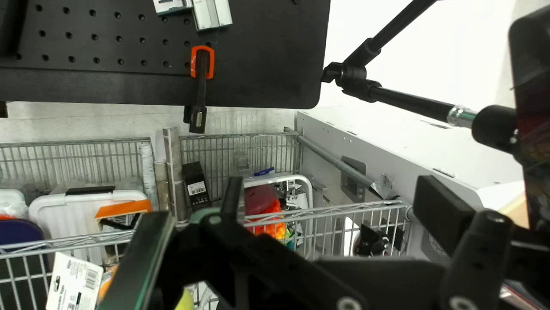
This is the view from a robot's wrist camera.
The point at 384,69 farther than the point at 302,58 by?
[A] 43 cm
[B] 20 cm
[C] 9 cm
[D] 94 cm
D
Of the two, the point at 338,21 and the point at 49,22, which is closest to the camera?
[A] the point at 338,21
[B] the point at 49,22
B
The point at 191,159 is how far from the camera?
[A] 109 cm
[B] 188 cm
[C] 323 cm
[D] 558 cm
A
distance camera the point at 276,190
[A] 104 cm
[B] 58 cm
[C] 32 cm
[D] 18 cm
A
